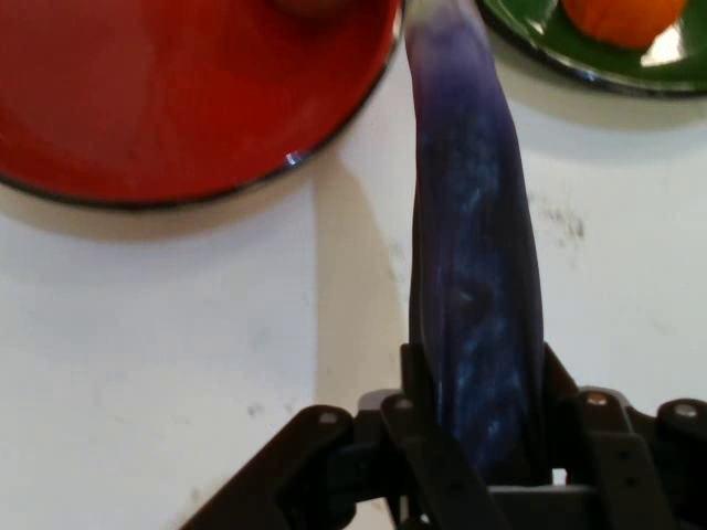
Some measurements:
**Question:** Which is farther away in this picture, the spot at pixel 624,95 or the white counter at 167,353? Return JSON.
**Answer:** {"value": "spot at pixel 624,95"}

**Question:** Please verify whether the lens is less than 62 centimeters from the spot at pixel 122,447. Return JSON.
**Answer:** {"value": true}

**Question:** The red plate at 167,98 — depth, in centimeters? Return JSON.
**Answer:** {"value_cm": 33.4}

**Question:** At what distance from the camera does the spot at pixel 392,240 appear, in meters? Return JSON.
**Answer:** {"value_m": 0.322}

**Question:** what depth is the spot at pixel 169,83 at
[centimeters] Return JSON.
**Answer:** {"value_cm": 33.6}

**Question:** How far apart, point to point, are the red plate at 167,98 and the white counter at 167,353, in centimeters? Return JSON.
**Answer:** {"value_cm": 12.7}

